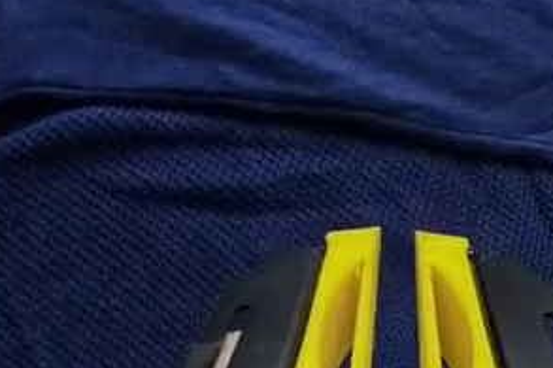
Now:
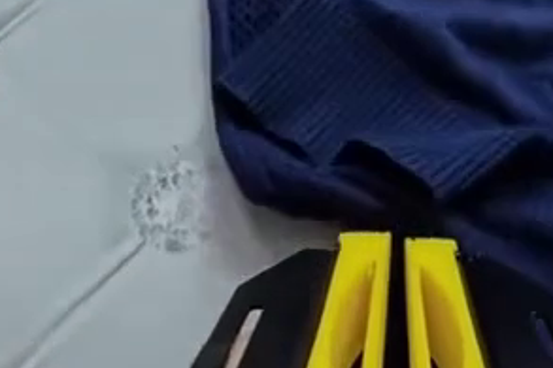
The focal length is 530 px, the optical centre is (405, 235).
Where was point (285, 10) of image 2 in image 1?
[30, 348]
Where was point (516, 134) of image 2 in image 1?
out of view
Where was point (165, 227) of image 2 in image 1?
out of view
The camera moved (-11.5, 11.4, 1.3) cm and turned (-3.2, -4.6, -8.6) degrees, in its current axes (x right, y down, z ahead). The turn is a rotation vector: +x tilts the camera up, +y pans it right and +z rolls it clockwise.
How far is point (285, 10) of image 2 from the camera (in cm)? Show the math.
In image 1: (30, 348)
Lens distortion: too large to triangulate
Depth ~ 21.6 cm
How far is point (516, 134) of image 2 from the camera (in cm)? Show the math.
In image 1: out of view, so can't triangulate
Depth ~ 22.5 cm
